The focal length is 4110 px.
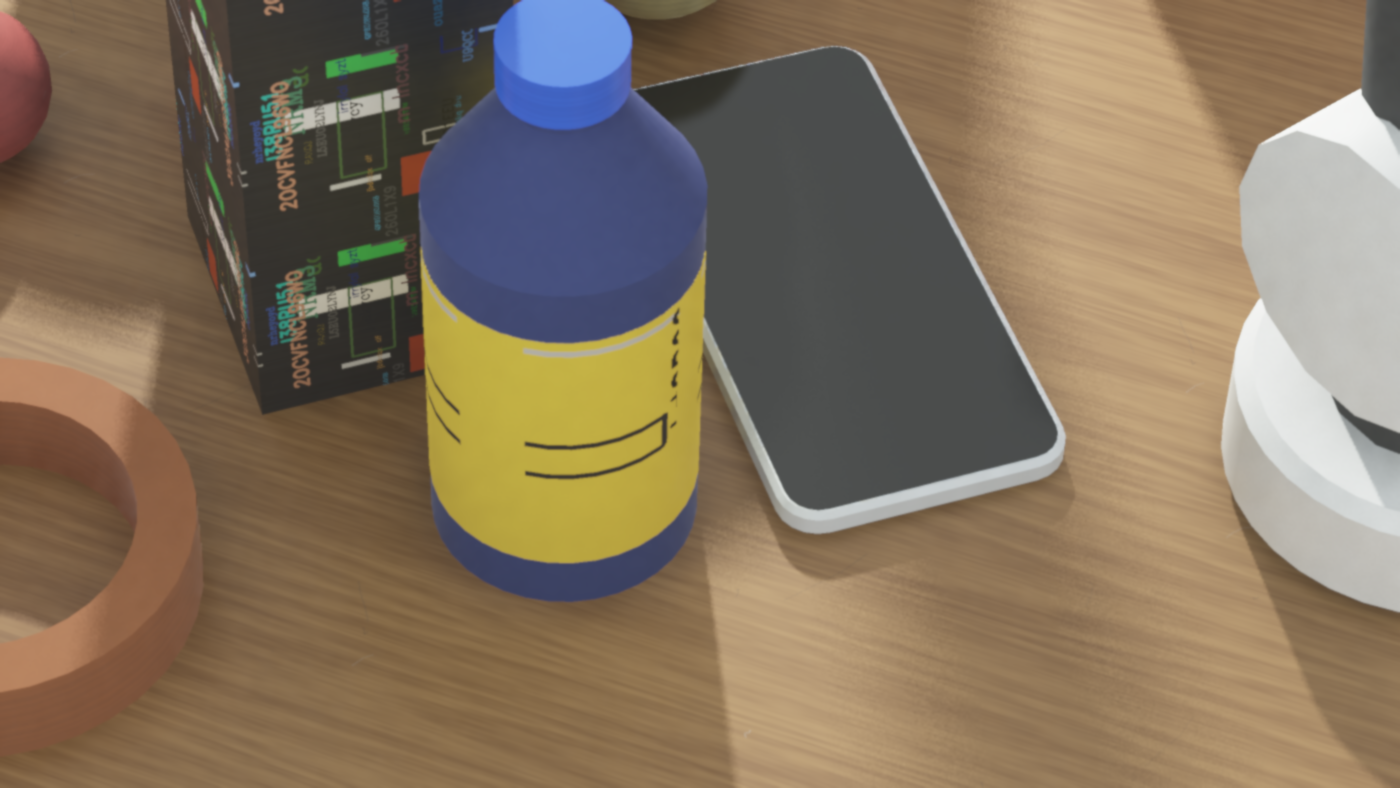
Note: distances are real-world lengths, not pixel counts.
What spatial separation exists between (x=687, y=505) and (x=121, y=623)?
140mm

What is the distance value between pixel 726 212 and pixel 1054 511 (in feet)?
0.404

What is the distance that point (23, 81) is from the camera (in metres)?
1.060

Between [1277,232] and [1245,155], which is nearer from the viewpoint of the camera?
[1277,232]

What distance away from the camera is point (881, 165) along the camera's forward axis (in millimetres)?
1081

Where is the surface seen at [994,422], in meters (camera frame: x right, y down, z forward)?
(0.073, 0.007, 1.022)

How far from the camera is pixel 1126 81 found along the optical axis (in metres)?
1.116

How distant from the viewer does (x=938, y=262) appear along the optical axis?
1.058 m

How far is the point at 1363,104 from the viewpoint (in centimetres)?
93.3

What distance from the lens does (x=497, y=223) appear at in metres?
0.910

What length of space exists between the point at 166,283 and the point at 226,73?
0.123 meters

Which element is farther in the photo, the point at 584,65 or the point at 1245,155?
the point at 1245,155

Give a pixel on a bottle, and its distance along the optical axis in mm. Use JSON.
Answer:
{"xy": [563, 316], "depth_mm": 916}

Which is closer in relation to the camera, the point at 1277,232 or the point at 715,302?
the point at 1277,232

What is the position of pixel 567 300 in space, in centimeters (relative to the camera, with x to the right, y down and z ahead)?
(-2.9, -2.1, 91.2)

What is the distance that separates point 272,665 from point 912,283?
0.646ft

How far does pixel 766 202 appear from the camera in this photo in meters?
1.071

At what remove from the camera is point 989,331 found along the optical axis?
1.043 meters
